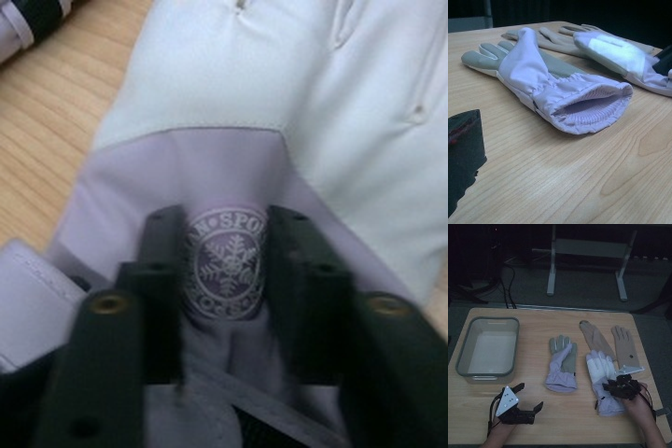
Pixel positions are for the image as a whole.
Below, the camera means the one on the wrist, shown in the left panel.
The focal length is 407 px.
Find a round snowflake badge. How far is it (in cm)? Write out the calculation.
Position in the image: (223, 264)
Endpoints: (221, 318), (225, 207)
Apparent span = √((225 - 221)² + (318 - 207)²) = 111 px
Physical span ≈ 2.6 cm
Depth = focal length × physical span / apparent span = 407 × 2.6 / 111 = 9.5 cm
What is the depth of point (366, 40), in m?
0.110
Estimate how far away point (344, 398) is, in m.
0.070
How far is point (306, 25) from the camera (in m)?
0.108
